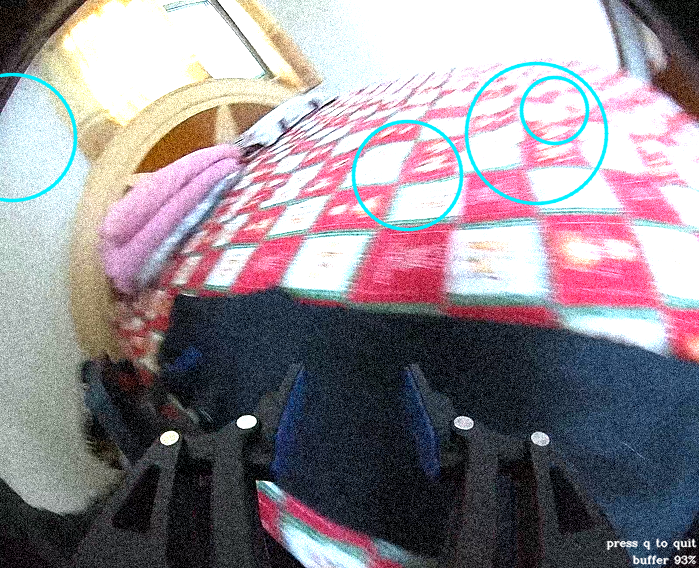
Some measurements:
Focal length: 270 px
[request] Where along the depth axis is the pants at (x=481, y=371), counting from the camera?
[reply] 14.3 cm
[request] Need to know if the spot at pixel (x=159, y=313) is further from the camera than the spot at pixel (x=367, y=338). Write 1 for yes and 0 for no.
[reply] 1
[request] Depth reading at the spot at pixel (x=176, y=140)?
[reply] 86.8 cm
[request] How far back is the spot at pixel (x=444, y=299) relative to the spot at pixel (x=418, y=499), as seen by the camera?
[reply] 7.4 cm
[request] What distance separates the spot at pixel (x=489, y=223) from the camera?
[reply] 21.6 cm
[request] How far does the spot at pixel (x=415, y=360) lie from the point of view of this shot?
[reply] 16.7 cm
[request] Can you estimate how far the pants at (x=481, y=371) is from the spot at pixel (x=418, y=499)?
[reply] 8.5 cm
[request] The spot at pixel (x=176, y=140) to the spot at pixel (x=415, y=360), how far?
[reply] 133.5 cm
